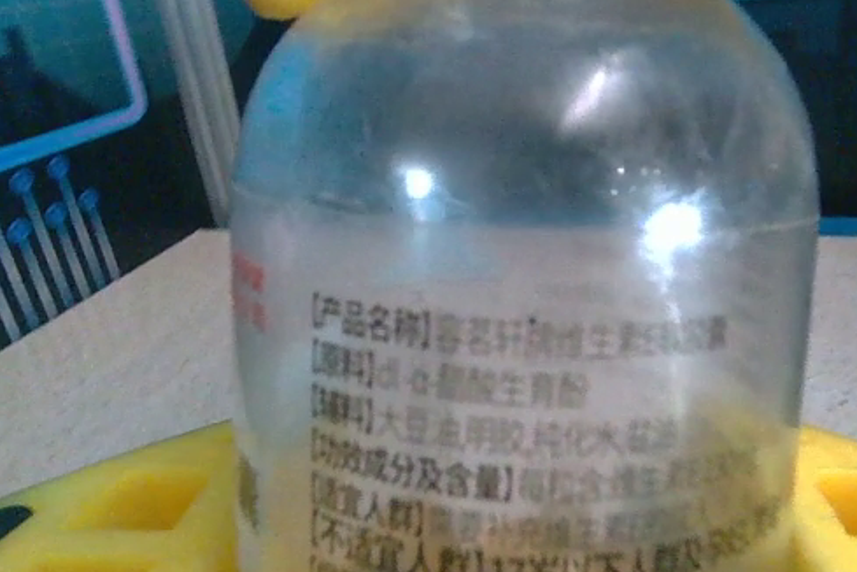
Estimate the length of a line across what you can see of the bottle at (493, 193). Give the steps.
Real size ~ 5.1 cm
Endpoints: (233, 193), (815, 193)
Apparent size = 815 - 233 = 582 px
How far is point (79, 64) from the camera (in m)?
0.638
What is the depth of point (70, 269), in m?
0.627
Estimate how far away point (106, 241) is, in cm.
66.2
